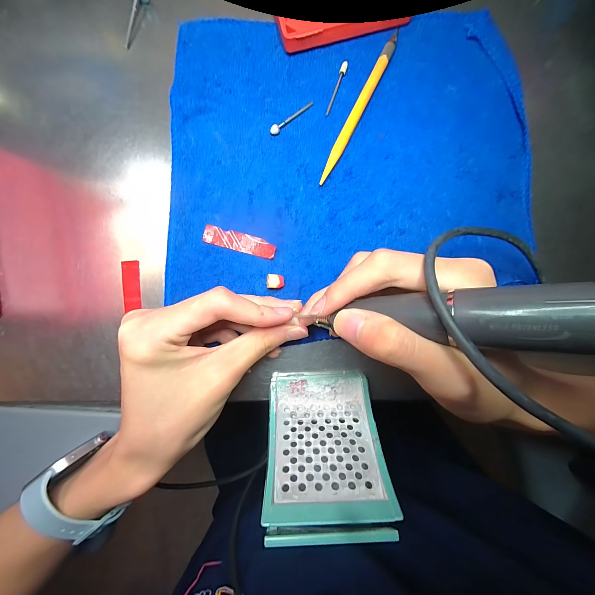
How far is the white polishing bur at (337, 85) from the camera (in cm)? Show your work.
Opposite edges: (346, 60), (327, 116)
Actual size: about 4.8 cm
Size in the image = sqrt((346 - 327)^2 + (116 - 60)^2) = 59 px
Focal length: about 260 px
Depth = focal length * actual size / size in the image = 260 * 4.8 / 59 = 21.2 cm
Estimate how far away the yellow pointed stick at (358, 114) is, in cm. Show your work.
Opposite edges: (397, 33), (319, 185)
Actual size: about 13.7 cm
Size in the image = sqrt((397 - 319)^2 + (185 - 33)^2) = 171 px
Depth = focal length * actual size / size in the image = 260 * 13.7 / 171 = 20.8 cm
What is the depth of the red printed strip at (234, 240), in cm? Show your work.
Opposite edges: (203, 232), (275, 251)
Actual size: about 5.9 cm
Size in the image = sqrt((275 - 203)^2 + (251 - 232)^2) = 74 px
Depth = focal length * actual size / size in the image = 260 * 5.9 / 74 = 20.7 cm
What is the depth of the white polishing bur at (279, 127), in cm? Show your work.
Opposite edges: (271, 135), (311, 101)
Actual size: about 4.2 cm
Size in the image = sqrt((311 - 271)^2 + (135 - 101)^2) = 52 px
Depth = focal length * actual size / size in the image = 260 * 4.2 / 52 = 21.0 cm
